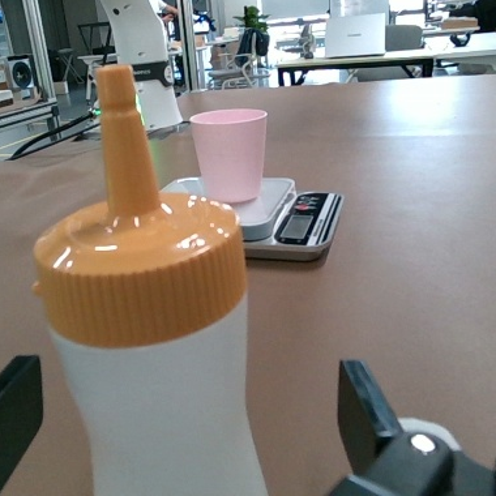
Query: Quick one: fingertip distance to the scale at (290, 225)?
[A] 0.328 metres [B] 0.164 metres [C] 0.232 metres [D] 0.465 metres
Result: [A]
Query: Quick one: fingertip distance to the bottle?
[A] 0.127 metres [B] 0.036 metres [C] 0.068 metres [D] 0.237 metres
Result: [C]
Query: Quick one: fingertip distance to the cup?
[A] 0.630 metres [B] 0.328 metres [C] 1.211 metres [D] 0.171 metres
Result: [B]
